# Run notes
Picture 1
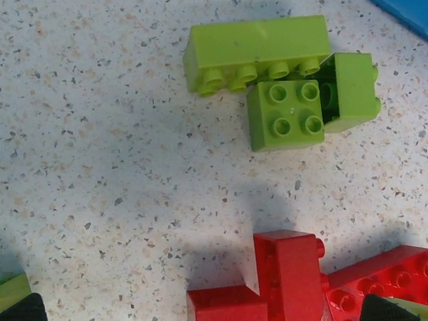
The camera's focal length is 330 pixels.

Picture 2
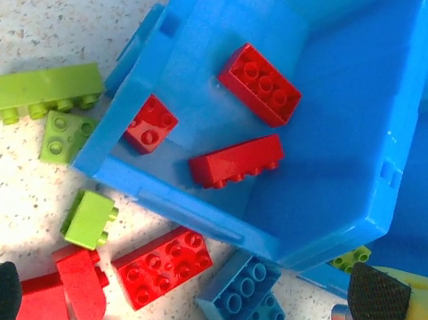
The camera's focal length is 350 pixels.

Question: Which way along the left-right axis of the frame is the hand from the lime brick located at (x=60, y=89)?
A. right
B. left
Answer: A. right

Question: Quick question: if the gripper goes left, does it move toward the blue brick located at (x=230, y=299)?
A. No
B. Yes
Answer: A. No

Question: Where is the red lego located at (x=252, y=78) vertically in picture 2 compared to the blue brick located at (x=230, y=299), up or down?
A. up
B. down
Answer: A. up

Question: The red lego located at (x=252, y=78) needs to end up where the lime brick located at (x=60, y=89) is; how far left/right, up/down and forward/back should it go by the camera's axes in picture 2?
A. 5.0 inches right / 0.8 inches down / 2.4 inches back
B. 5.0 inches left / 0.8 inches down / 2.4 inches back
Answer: B. 5.0 inches left / 0.8 inches down / 2.4 inches back

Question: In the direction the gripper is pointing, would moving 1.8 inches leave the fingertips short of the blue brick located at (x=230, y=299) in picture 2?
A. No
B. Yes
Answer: B. Yes

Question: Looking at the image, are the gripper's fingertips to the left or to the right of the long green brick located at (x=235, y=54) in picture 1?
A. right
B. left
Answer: B. left

